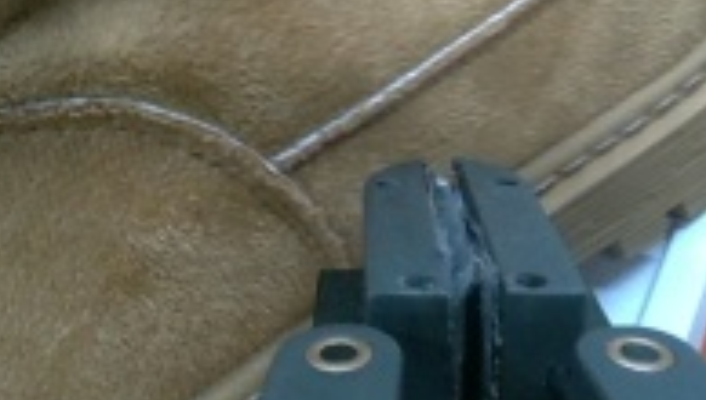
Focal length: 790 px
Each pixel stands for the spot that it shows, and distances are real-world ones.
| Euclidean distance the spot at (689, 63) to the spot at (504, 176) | 67mm |
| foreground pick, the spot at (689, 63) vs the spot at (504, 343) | the spot at (504, 343) |
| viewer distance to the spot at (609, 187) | 148mm |
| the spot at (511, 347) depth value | 79mm |
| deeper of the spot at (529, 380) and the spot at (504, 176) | the spot at (504, 176) |
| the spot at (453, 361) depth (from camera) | 83mm |
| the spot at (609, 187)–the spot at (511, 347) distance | 79mm |
